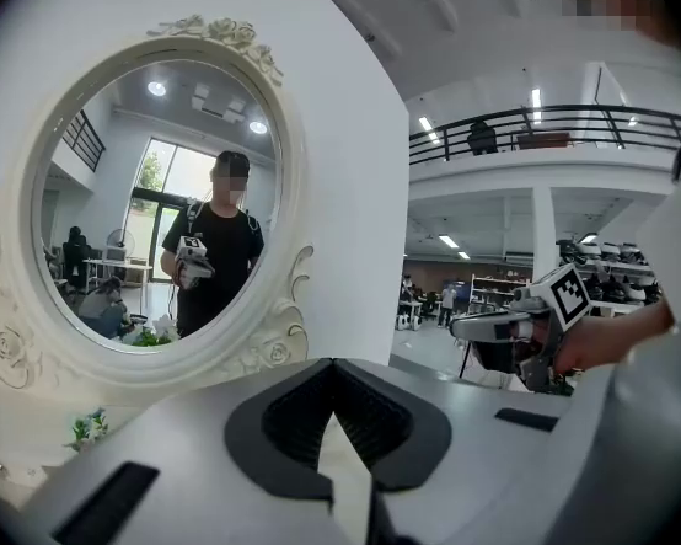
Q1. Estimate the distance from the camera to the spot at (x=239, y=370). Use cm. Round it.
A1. 31 centimeters.

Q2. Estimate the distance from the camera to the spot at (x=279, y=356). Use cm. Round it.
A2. 34 centimeters.

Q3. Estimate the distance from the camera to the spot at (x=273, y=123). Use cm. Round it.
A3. 31 centimeters.

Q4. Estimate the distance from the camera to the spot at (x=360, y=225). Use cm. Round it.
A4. 56 centimeters.

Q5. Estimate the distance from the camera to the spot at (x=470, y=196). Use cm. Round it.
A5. 232 centimeters.

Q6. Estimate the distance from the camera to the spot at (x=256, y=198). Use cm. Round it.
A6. 33 centimeters.

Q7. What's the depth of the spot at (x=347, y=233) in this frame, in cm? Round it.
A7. 51 centimeters.

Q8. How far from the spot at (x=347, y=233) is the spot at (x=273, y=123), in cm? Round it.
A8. 33 centimeters.

